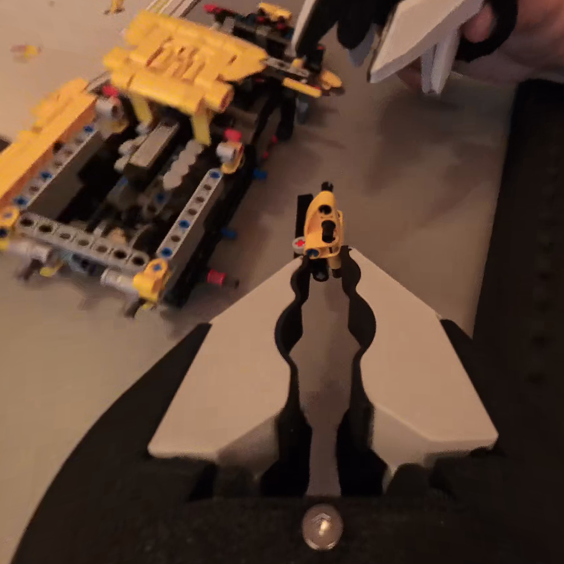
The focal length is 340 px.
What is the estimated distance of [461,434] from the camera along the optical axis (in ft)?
0.201

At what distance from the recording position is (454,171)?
0.792 ft

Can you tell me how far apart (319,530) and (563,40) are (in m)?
0.315

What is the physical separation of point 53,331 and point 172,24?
165mm

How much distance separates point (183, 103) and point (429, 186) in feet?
0.542

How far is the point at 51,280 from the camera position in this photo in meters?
0.196

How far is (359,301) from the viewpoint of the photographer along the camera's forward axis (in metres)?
0.102

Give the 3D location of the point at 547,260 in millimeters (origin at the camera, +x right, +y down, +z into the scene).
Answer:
(161, -13, 185)

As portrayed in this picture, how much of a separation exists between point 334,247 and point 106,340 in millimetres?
121

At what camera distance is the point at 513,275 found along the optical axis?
0.601ft

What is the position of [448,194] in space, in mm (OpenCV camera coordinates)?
(121, -63, 232)

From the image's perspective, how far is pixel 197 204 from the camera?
0.172 metres

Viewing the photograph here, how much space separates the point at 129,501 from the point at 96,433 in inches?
0.69

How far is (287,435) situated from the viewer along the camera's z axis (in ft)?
0.238

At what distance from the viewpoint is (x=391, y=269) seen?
8.02 inches

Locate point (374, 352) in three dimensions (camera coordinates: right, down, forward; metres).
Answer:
(0.024, 0.018, 0.082)

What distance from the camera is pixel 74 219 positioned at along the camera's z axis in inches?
7.49

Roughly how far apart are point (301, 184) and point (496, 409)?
19.2 cm
